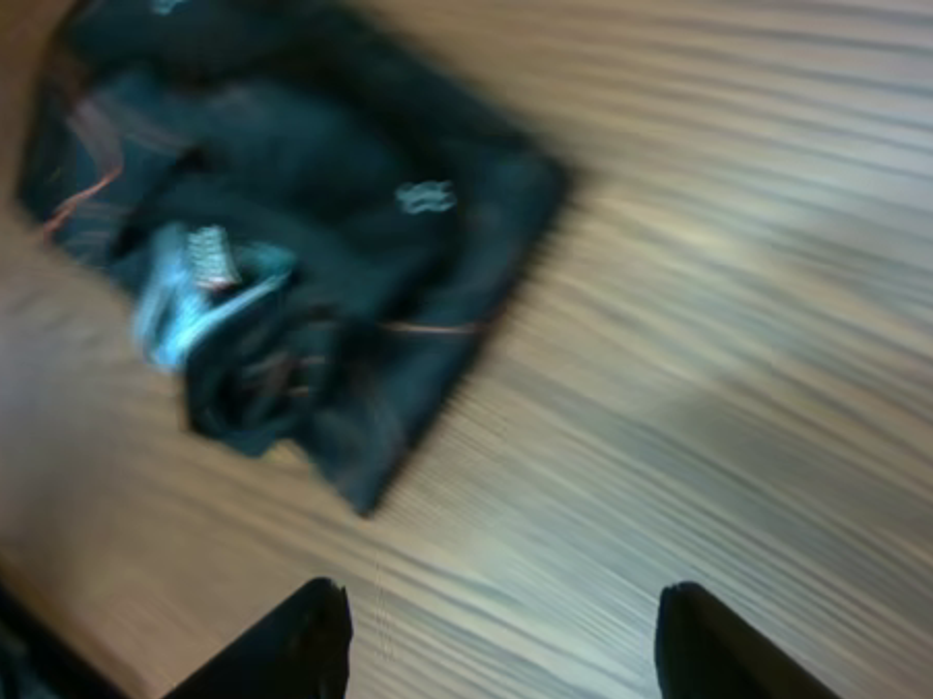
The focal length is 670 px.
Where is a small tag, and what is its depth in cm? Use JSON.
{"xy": [214, 271], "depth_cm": 25.8}
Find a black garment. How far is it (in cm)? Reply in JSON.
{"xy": [243, 120], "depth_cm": 25.0}
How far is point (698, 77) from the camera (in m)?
0.217
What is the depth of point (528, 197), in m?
0.242
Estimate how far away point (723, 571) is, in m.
0.234
